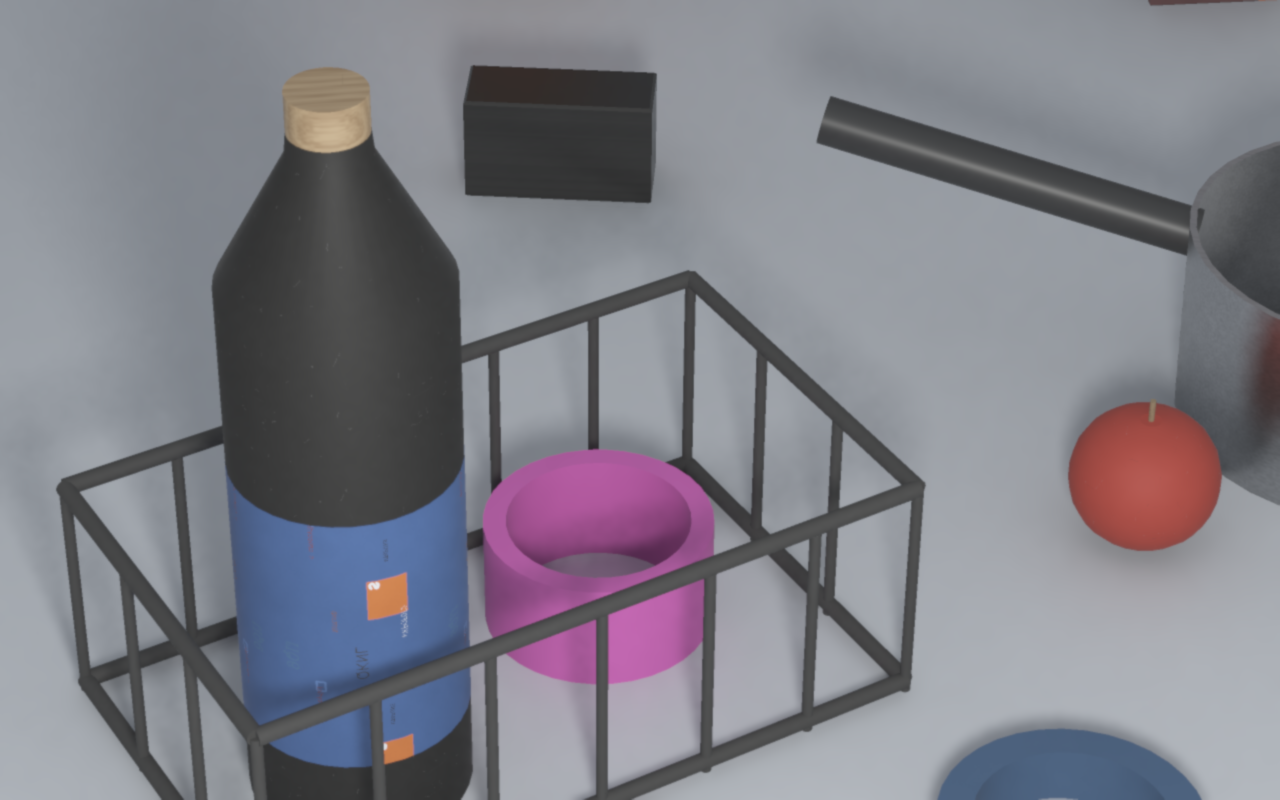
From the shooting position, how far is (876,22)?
6.117 feet

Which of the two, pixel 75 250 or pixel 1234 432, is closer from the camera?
pixel 1234 432

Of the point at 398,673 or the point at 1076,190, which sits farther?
the point at 1076,190

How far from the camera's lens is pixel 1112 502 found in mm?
1473

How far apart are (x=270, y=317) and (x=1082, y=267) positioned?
0.571 metres

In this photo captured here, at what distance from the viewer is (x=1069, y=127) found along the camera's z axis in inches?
70.12

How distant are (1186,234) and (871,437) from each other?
0.229 m

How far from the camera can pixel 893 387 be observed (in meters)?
1.600

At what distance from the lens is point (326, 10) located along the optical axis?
1870 mm

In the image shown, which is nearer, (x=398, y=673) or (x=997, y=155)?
(x=398, y=673)

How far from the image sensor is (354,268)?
3.987 ft

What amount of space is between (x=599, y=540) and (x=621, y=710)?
0.334ft

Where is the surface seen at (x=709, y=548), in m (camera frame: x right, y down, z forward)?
(0.028, 0.060, 1.433)

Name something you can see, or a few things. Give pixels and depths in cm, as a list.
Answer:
- bottle (345, 457): 124.6 cm

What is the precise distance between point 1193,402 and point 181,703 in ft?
1.524

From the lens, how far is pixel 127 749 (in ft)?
4.561

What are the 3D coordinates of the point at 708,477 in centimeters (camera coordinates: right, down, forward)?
(3.0, 3.4, 153.1)

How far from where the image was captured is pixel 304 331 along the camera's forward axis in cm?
121.8
